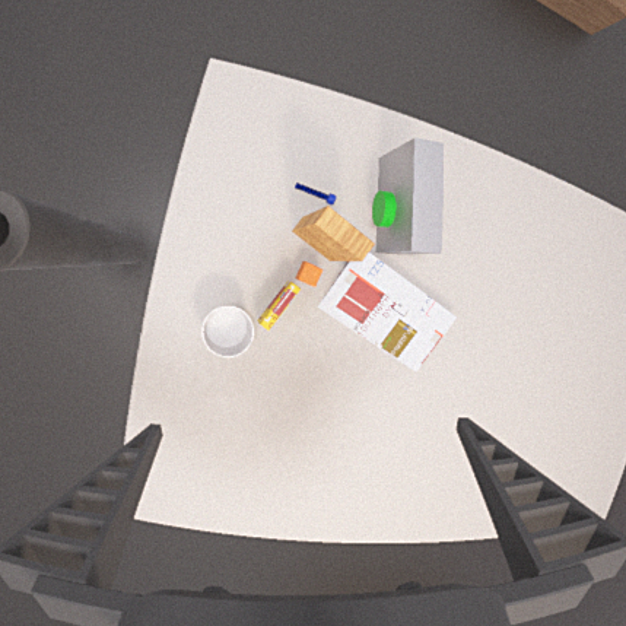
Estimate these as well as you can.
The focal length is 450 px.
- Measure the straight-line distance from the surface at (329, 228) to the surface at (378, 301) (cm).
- 15 cm
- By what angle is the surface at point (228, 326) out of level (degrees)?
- 0°
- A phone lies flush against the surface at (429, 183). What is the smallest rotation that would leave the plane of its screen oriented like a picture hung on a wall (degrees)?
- 90°
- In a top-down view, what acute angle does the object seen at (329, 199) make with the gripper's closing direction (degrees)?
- 21°
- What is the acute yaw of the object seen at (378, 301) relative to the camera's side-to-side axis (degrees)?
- 34°
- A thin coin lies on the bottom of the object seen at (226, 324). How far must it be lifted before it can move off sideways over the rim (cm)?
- 3 cm
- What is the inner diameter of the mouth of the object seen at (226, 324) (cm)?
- 5 cm
